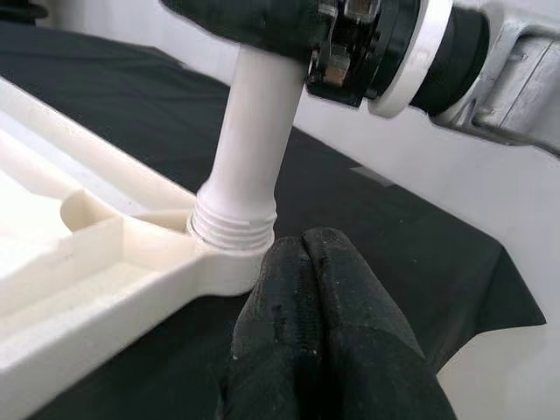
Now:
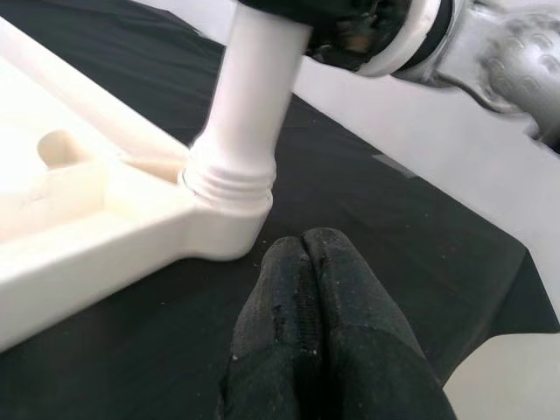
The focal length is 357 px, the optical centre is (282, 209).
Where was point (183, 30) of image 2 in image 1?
[170, 65]
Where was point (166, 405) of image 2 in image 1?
out of view
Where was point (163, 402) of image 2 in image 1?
out of view
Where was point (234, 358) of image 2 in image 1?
on the gripper
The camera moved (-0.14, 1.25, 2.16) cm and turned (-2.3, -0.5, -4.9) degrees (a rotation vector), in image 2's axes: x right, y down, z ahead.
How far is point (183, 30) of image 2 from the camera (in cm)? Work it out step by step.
Match in image 1: (170, 65)
Lens distortion: small
Corrected for the turn = (170, 65) rotated by (2.3, 0.5, 4.9) degrees = (185, 39)
Parallax in y = 39 − 30 = 9 px, too small to triangulate
Depth by eye ≈ 83.0 cm
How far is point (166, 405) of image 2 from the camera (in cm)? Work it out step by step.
Match in image 1: out of view, so can't triangulate
Depth by eye ≈ 17.3 cm
